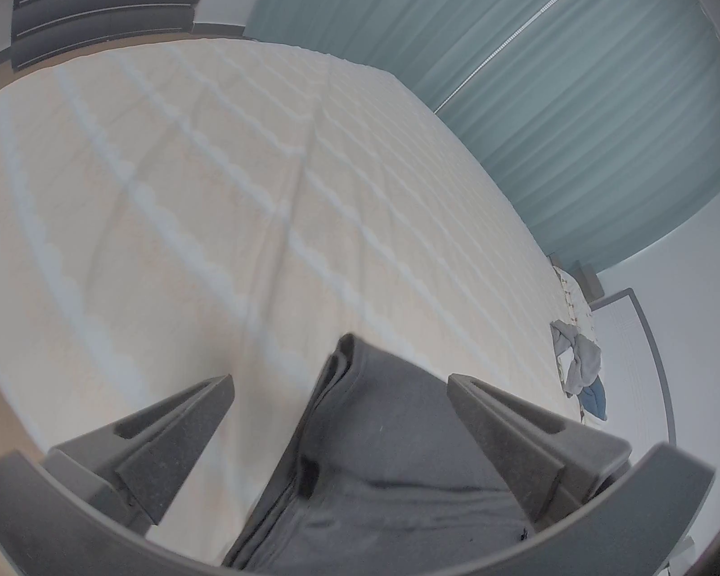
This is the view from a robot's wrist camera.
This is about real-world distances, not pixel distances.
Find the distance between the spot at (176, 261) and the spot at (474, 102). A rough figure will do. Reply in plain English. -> I get 158 cm.
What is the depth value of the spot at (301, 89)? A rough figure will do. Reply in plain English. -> Somewhere near 30 cm.
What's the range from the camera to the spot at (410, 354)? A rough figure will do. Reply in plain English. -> Roughly 22 cm.
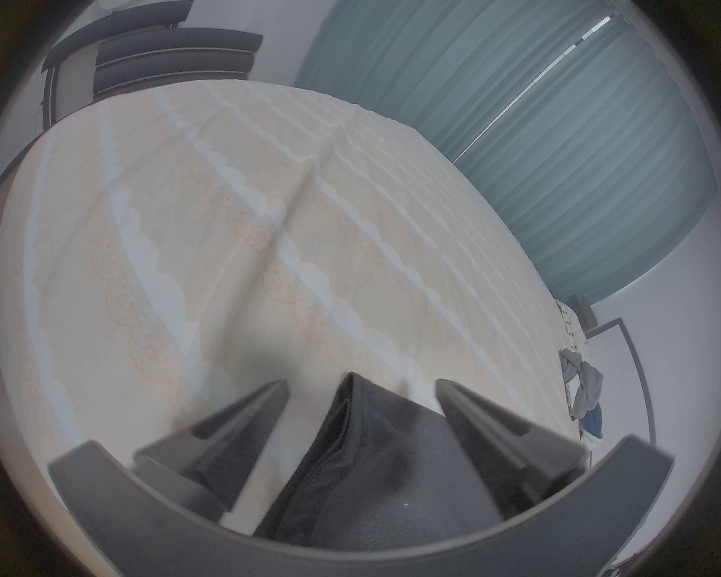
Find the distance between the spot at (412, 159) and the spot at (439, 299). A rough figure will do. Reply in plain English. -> I get 40 cm.
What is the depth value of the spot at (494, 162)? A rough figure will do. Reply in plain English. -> Somewhere near 97 cm.
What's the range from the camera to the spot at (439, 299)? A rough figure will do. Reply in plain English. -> Roughly 18 cm.
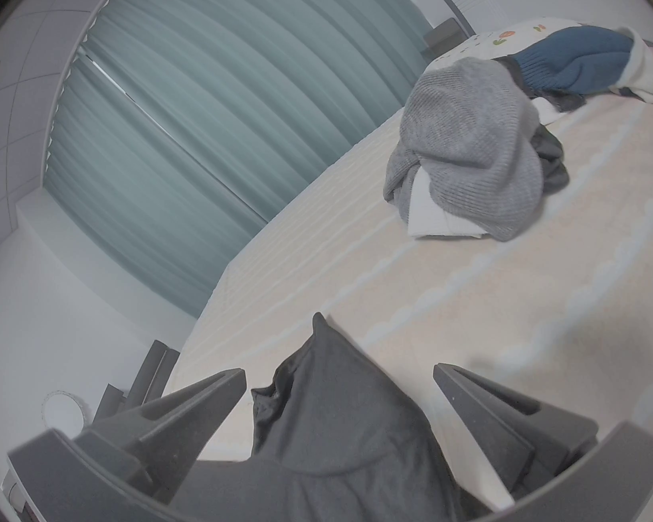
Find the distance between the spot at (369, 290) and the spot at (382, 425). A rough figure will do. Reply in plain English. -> I get 13 cm.
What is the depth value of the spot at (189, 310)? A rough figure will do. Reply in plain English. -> Somewhere near 202 cm.
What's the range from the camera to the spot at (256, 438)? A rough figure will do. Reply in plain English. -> Roughly 17 cm.
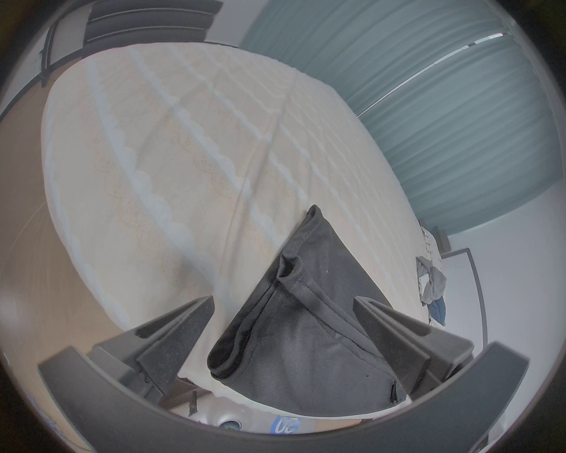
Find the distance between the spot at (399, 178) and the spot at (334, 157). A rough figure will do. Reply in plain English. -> I get 144 cm.
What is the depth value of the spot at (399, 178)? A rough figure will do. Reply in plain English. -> Somewhere near 125 cm.
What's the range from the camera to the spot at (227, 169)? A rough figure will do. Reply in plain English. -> Roughly 15 cm.
